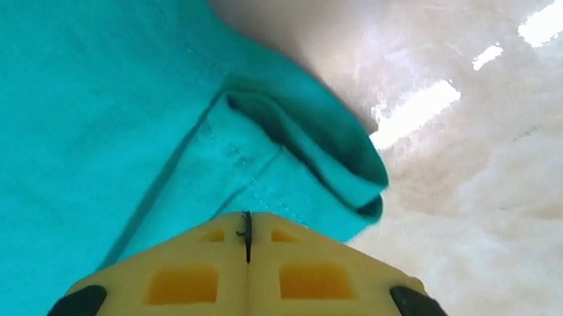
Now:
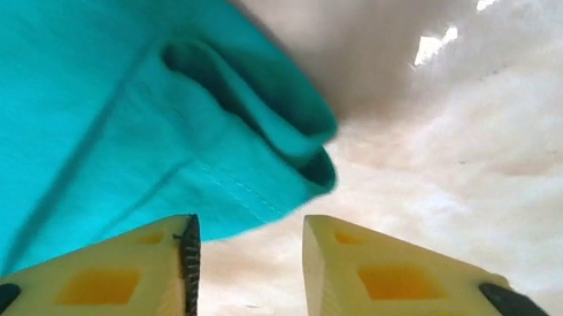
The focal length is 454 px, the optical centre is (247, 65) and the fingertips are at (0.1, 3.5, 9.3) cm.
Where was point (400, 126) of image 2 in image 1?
[449, 179]
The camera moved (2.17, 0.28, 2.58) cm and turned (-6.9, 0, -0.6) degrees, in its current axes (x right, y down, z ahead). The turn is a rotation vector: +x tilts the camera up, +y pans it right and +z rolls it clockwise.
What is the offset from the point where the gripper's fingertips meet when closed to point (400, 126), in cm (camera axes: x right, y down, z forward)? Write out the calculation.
Same point in image 1: (449, 179)
Lens distortion: small
Corrected for the turn = (449, 179) rotated by (6.9, 0, 0.6) degrees = (444, 124)
Disparity in x = 444 − 400 = 44 px
Pixels from centre = 444 − 247 = 197 px
Depth = (focal length × move right − pixels from centre × move ahead) / disparity = (454 × 2.17 − 197 × 2.58) / 44 = (985.18 − 508.26) / 44 = 476.92 / 44 = 10.8 cm
Right of the camera = (x − centre x) × depth / focal length = (400 − 247) × 10.8 / 454 = 3.6 cm
Down from the camera = (y − centre y) × depth / focal length = (126 − 65) × 10.8 / 454 = 1.5 cm
From the fingertips = (right, down, depth) − fingertips = (3.6, 1.5, 10.8) − (0.1, 3.5, 9.3) = (3.5, -2.0, 1.5) cm
Would the fingertips close on that exact spot? no
